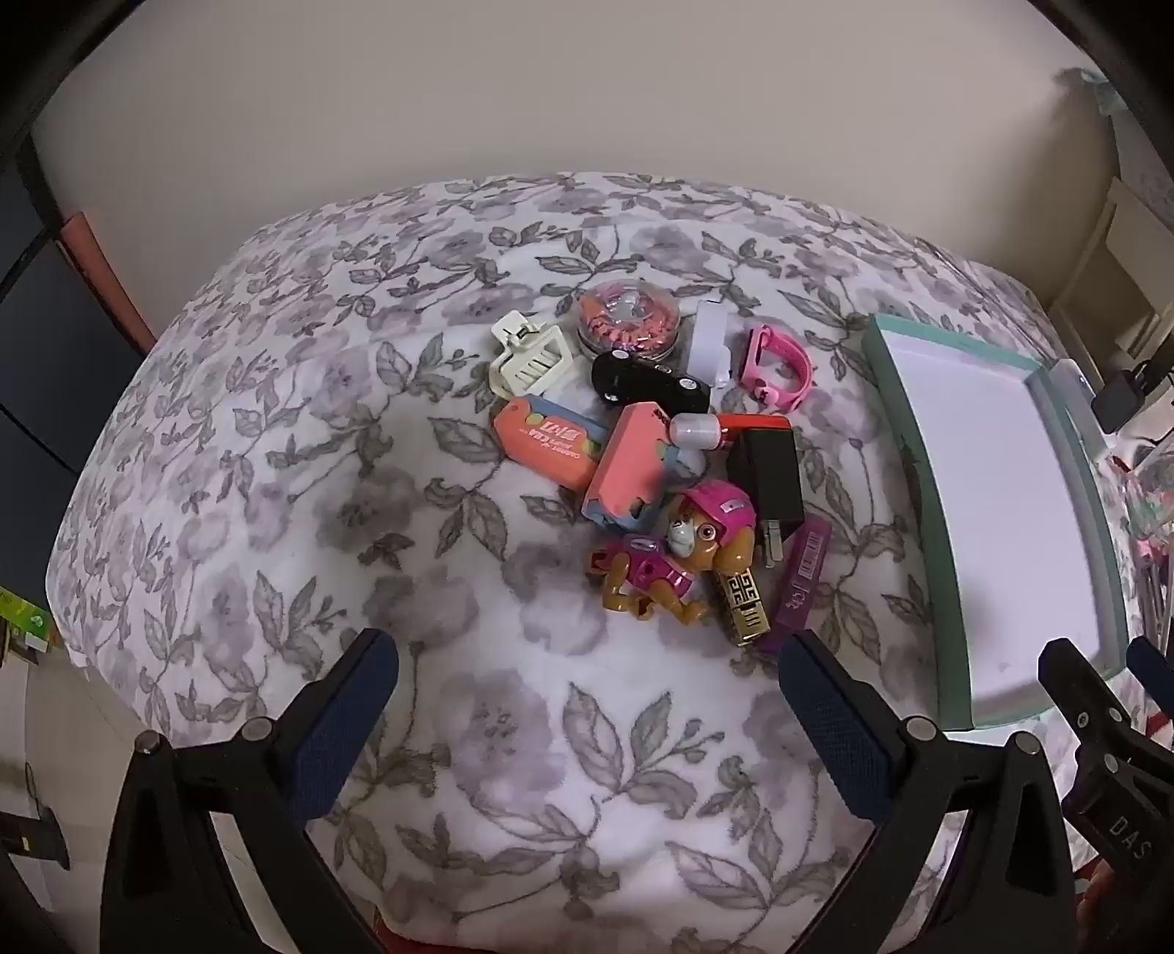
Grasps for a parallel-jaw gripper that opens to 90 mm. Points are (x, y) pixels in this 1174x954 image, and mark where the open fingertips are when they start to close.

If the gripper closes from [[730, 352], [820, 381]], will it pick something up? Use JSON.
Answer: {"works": true}

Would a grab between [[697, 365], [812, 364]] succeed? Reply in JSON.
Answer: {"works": false, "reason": "blocked"}

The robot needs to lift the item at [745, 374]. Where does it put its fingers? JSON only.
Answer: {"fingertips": [[727, 354], [823, 388]]}

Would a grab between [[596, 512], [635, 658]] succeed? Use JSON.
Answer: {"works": false, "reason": "slips"}

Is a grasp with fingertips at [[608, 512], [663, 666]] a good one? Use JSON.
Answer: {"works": false, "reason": "slips"}

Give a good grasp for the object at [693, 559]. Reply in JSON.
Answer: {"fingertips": [[603, 539], [761, 547]]}

